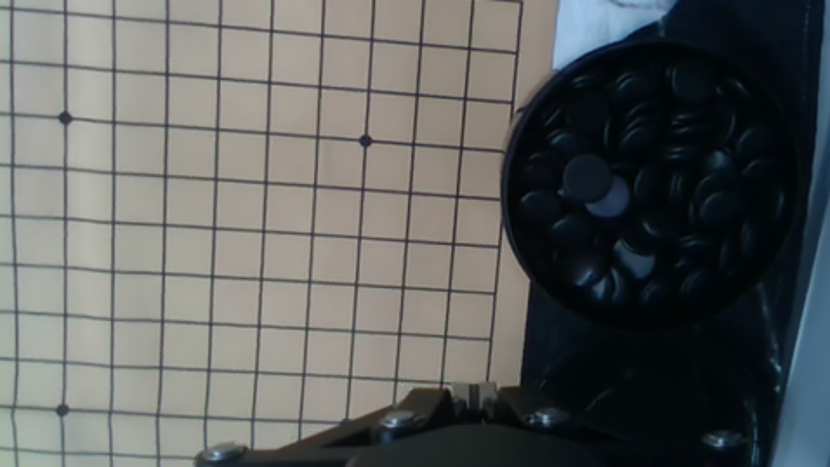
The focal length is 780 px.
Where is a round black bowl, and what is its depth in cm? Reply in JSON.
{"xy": [652, 174], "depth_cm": 33.9}
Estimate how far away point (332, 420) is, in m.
0.388
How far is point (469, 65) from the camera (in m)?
0.363
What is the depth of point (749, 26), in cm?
36.5
